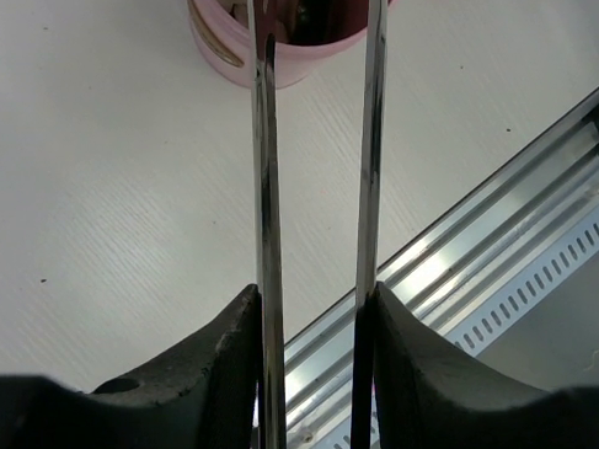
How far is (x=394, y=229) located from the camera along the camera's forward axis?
1.336 feet

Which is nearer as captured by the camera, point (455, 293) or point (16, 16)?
point (16, 16)

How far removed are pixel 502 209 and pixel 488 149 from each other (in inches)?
2.20

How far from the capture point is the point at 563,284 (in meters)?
0.45

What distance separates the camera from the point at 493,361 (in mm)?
448

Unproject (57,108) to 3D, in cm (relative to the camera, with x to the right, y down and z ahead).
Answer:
(-17.0, -8.1, 34.3)

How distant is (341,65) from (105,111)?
0.18m

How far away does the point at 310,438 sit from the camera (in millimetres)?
419

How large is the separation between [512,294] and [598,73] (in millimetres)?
216

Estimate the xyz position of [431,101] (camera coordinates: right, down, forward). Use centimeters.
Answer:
(11.0, -10.2, 39.8)

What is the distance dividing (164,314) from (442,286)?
23.7 cm

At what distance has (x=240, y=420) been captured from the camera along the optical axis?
10.2 cm

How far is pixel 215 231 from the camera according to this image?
378 mm

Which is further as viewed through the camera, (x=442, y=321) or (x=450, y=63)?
(x=442, y=321)

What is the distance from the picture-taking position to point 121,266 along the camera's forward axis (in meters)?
0.37

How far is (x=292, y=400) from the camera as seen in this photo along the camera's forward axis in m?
0.41

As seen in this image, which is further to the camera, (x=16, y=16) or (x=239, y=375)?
(x=16, y=16)

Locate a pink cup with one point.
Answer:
(219, 38)

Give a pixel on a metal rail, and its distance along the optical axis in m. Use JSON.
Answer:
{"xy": [496, 244], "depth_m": 0.428}
